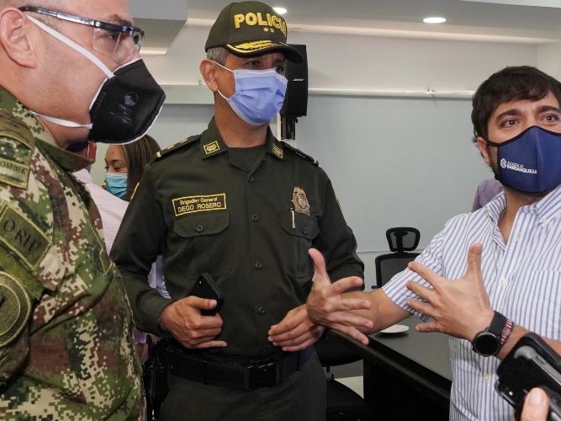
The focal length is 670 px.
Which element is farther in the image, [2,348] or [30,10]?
[30,10]

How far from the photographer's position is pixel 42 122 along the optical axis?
1.19 m

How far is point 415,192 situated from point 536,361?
605 centimetres

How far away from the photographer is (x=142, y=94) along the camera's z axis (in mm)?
1308

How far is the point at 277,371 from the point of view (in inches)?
76.1

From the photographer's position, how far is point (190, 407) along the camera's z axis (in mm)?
1927

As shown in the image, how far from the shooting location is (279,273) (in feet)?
6.67

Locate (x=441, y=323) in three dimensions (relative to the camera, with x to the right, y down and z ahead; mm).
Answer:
(338, 237, 1359)

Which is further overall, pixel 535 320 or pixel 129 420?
pixel 535 320

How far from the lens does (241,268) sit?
202 centimetres

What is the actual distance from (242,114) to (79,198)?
994 millimetres

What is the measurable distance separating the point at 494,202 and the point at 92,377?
1061 millimetres

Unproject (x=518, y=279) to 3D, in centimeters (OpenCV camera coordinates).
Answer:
(53, 15, 143)

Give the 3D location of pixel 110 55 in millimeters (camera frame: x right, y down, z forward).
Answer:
(-296, -274, 1247)

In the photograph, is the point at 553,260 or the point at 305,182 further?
the point at 305,182

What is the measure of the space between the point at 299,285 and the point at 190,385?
1.41ft

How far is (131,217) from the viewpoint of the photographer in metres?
2.14

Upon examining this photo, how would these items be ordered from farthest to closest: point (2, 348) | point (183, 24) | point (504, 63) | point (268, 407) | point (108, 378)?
point (504, 63) > point (183, 24) > point (268, 407) > point (108, 378) > point (2, 348)

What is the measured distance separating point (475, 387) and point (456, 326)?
20 cm

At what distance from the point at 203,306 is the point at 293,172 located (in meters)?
0.59

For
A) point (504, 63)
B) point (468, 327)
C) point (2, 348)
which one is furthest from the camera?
point (504, 63)

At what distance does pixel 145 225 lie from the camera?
212 cm

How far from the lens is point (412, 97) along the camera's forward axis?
22.3 ft
